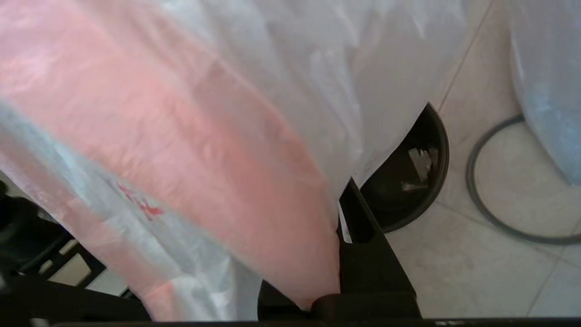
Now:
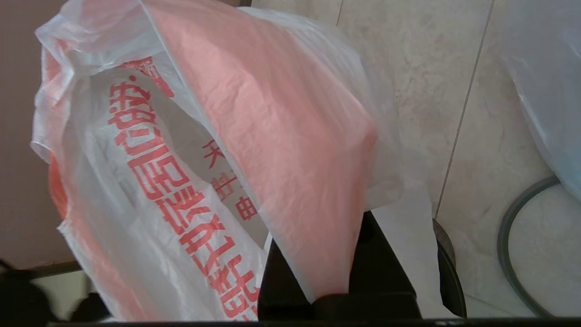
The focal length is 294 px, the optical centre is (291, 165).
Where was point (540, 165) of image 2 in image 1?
[511, 107]
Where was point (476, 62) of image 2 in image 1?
[481, 23]
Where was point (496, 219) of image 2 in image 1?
[470, 145]
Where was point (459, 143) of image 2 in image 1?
[454, 85]
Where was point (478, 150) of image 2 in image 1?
[468, 91]
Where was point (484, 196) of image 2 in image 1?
[465, 127]
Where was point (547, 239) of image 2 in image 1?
[504, 162]
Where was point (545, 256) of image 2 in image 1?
[499, 174]
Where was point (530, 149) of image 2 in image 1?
[507, 94]
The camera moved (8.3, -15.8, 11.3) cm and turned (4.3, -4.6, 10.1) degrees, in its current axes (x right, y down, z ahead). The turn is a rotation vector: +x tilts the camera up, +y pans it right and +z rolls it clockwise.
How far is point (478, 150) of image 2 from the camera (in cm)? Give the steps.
Match in image 1: (468, 91)
Lens distortion: small
Corrected for the turn = (468, 91) rotated by (-4.3, 4.6, -10.1) degrees = (483, 78)
Parallax in y = 78 − 150 = -72 px
Pixels from centre = 78 − 165 = -87 px
Depth = (focal length × move down − pixels from centre × move ahead) ÷ parallax = (294 × (-15.8) − (-87) × 11.3) ÷ (-72) = (-4645.2 − (-983.1)) ÷ (-72) = -3662.1 ÷ (-72) = 50.9 cm
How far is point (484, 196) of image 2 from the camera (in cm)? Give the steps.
Match in image 1: (465, 127)
Lens distortion: small
Corrected for the turn = (465, 127) rotated by (-4.3, 4.6, -10.1) degrees = (488, 115)
Parallax in y = 115 − 196 = -81 px
Pixels from centre = 115 − 165 = -50 px
Depth = (focal length × move down − pixels from centre × move ahead) ÷ parallax = (294 × (-15.8) − (-50) × 11.3) ÷ (-81) = (-4645.2 − (-565)) ÷ (-81) = -4080.2 ÷ (-81) = 50.4 cm
